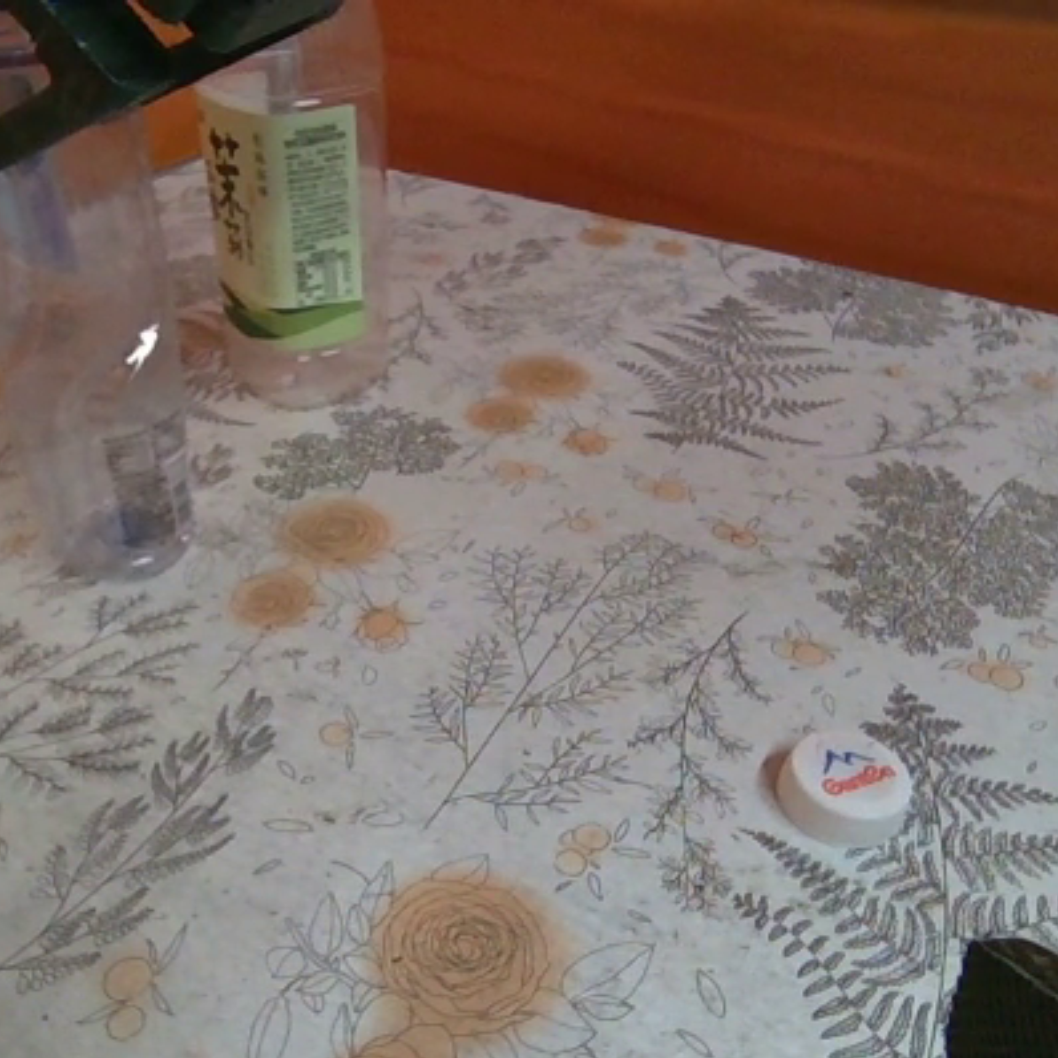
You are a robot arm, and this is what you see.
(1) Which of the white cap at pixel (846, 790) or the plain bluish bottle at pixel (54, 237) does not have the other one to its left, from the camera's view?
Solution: the plain bluish bottle
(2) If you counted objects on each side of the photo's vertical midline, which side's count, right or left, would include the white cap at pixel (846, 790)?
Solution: right
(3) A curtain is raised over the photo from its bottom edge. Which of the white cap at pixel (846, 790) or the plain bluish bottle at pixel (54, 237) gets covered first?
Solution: the white cap
